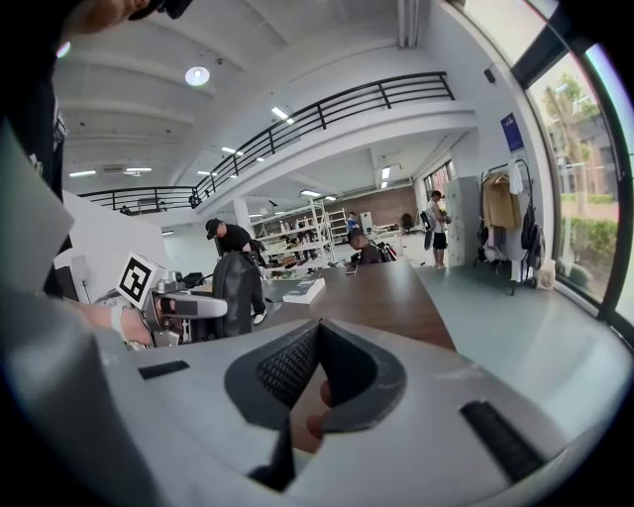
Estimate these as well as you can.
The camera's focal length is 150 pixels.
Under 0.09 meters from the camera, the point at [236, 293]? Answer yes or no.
No
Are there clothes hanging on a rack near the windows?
Yes, there are.
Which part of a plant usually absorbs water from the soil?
The roots.
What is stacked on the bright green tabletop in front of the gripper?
The tabletop is brown, not bright green.
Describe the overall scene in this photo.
A gripper with dark padded jaws is in the foreground of a large, bright indoor workspace with white walls and a high ceiling. Several people are in the room, along with shelving, a table and an upper level with a railing. Clothes hang on a rack near tall windows on the right.
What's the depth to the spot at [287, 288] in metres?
Around 3.21 meters
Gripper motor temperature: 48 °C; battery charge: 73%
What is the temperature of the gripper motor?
The gripper motor temperature is 48 °C.
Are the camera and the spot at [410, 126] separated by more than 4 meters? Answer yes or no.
No
